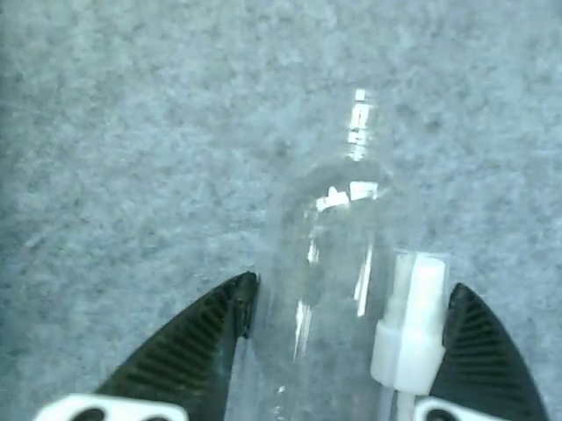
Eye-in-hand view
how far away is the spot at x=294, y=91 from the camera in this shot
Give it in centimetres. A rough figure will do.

13 centimetres

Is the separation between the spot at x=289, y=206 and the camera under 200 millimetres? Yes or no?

yes

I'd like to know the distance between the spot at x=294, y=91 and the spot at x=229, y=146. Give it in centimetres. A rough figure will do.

3 centimetres

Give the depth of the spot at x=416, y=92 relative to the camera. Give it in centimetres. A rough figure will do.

13 centimetres

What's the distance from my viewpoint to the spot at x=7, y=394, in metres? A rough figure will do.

0.13 metres

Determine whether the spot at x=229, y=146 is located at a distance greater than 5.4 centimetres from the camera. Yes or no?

yes

